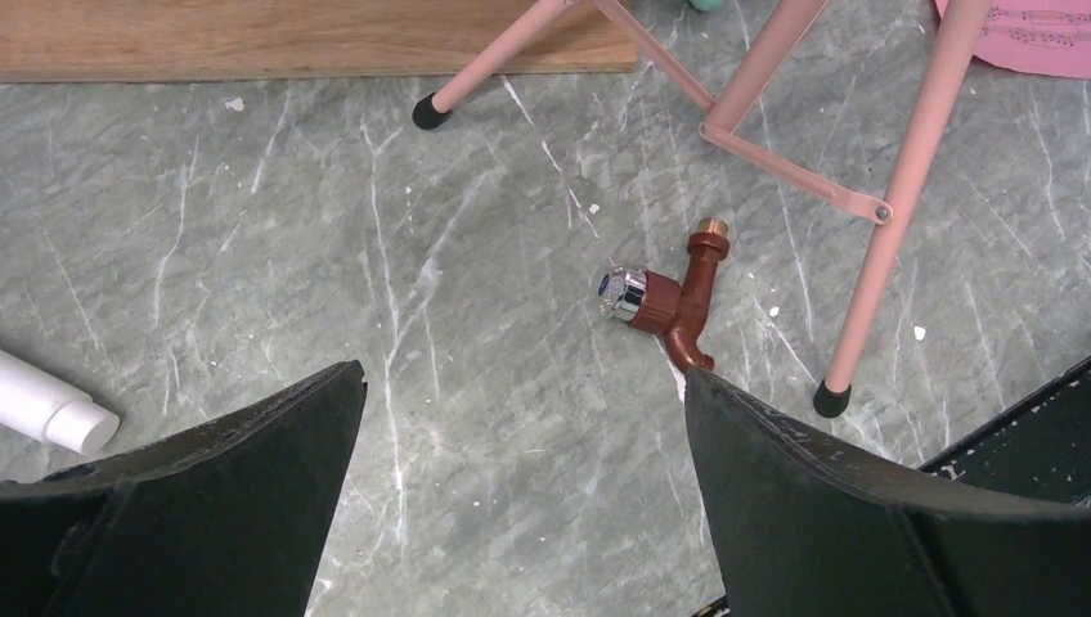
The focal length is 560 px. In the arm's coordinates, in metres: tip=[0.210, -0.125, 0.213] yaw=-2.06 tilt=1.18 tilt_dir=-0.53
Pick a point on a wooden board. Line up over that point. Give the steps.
Wooden board: pixel (70, 39)
Spot straight below the gripper: (500, 435)
Gap right in the picture ≈ -0.298 m
Gap up in the picture ≈ 0.254 m
Picture right, in the arm's axes = (cos(yaw), sin(yaw)) = (cos(-2.06), sin(-2.06)) = (-0.470, -0.883)
Picture up, in the arm's axes = (-sin(yaw), cos(yaw)) = (0.883, -0.470)
Move = gap right × picture right + gap up × picture up = -0.298 × (-0.470, -0.883) + 0.254 × (0.883, -0.470) = (0.364, 0.144) m
New position = tip + move = (0.210, -0.125) + (0.364, 0.144) = (0.574, 0.019) m
Distance to move = √(0.364² + 0.144²) = 0.391 m
Lined up to begin with (within 0.02 m)? 0.391 ≥ 0.02, so no
